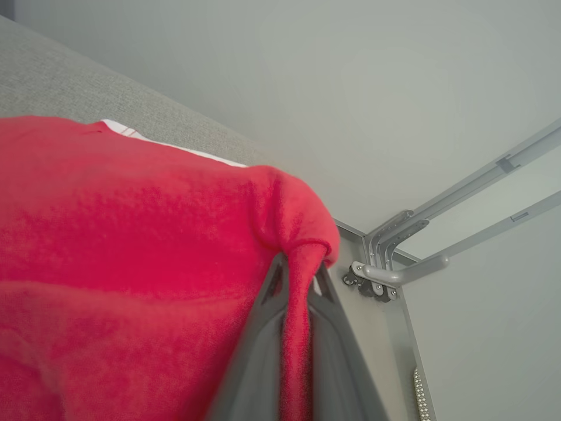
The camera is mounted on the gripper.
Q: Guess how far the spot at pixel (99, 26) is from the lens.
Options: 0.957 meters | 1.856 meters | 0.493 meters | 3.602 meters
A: 0.493 meters
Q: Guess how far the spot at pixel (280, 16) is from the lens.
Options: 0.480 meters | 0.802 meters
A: 0.480 meters
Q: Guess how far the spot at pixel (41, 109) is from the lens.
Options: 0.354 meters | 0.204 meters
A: 0.204 meters
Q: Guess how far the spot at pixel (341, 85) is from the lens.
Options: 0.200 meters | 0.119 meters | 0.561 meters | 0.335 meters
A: 0.561 meters
